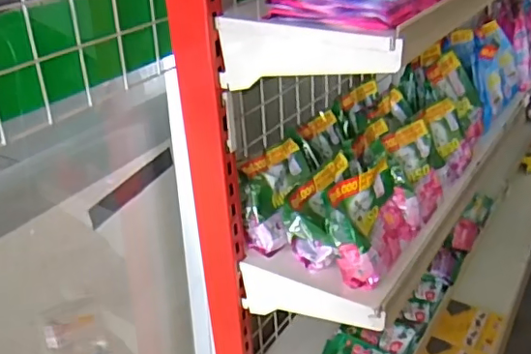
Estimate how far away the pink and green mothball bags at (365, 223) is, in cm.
77.6
